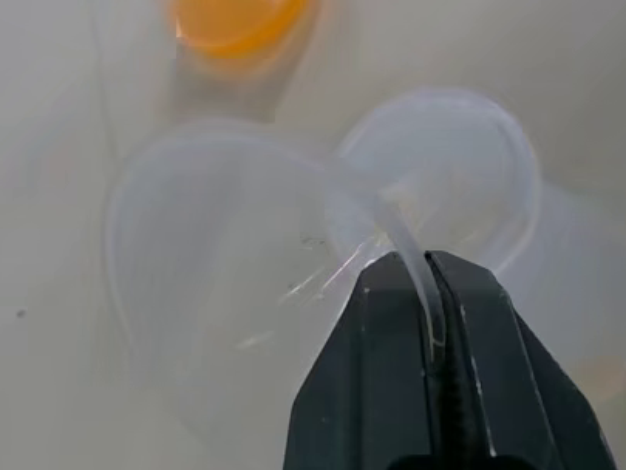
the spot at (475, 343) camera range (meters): 0.066
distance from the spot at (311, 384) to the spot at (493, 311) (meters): 0.023
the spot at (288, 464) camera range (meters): 0.061
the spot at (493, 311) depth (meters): 0.071
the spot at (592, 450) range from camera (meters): 0.058
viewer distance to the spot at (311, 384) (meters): 0.067
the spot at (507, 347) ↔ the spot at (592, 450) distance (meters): 0.013
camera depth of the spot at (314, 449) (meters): 0.061
